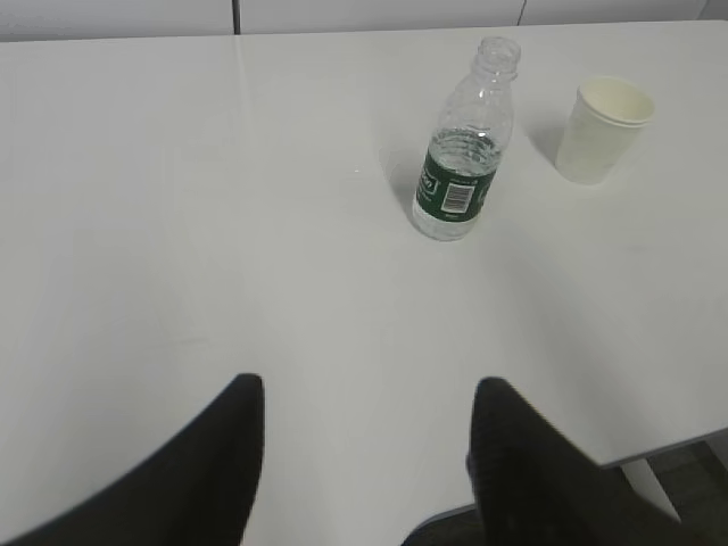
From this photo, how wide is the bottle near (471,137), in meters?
0.054 m
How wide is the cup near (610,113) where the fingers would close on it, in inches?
2.3 in
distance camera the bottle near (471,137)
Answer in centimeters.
40.8 cm
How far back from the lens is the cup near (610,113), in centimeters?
51.1 cm
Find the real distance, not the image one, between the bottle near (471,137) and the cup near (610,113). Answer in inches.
7.2 in
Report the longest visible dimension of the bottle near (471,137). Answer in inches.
6.5 in
